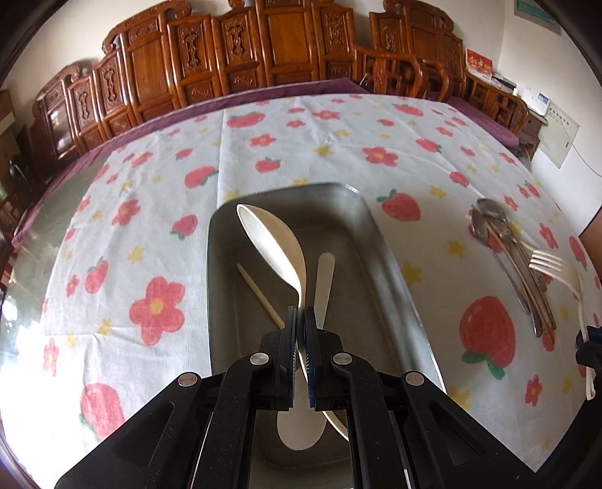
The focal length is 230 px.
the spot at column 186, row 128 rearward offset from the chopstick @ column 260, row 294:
0.226 m
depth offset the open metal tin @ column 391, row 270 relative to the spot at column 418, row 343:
0.028 m
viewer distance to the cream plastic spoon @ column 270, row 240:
0.133 m
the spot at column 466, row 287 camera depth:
0.183 m
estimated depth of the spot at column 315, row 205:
0.200 m
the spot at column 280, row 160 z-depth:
0.301 m
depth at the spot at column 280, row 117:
0.391 m
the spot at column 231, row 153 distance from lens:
0.321 m
